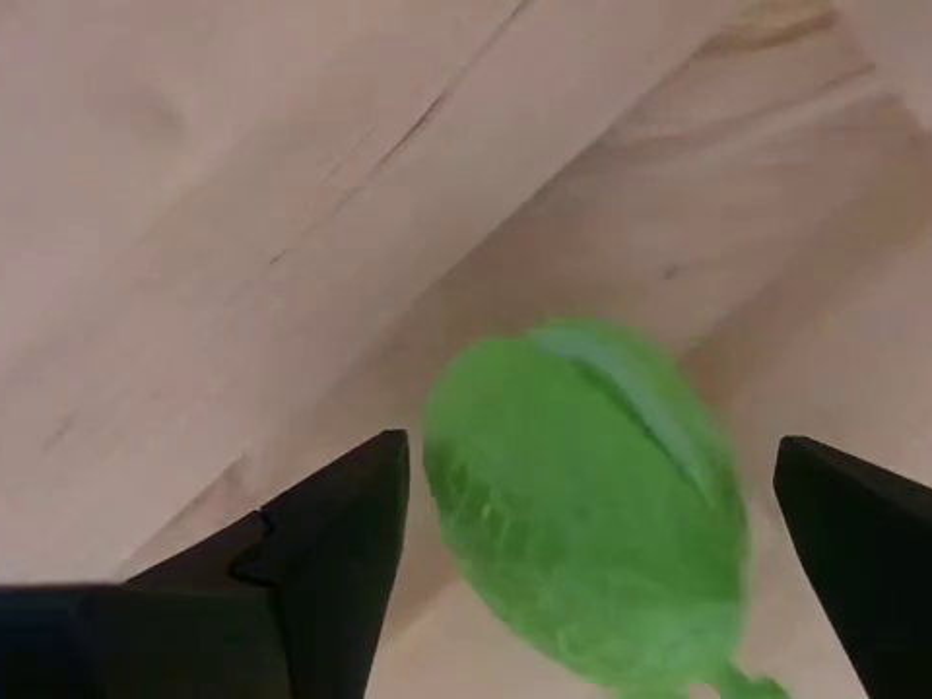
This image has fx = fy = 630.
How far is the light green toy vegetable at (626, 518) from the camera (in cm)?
11.3
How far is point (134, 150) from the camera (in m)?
0.125
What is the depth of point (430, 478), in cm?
11.7
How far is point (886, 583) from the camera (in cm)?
8.1
